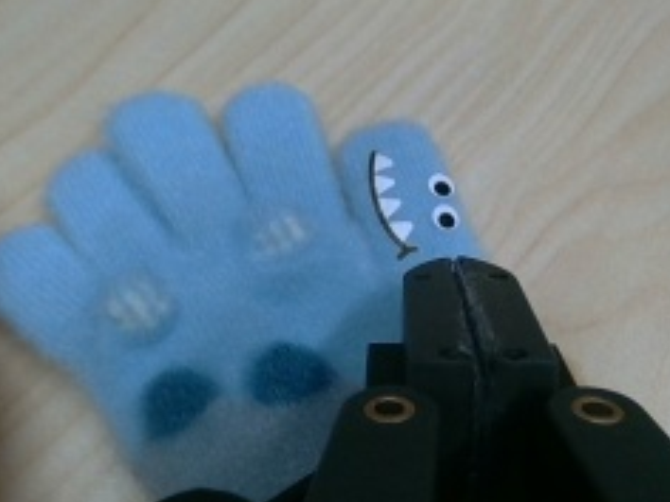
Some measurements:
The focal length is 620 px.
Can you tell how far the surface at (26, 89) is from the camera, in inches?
6.0
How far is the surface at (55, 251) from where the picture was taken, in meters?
0.128
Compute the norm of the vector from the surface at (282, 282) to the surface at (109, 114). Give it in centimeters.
6.0
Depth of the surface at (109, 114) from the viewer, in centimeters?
14.7
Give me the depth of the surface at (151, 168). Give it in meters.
0.133
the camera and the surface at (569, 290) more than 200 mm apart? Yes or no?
No
